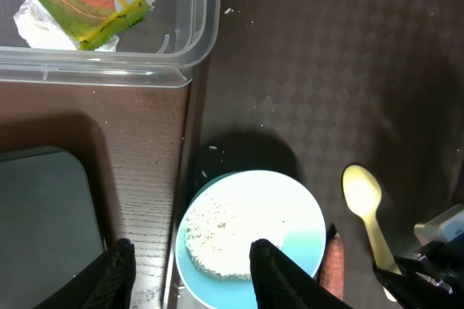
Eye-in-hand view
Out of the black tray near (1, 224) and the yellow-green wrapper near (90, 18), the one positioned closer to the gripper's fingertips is the yellow-green wrapper.
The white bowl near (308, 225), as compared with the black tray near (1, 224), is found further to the right in the image.
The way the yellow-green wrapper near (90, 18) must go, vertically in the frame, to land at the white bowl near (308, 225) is down.
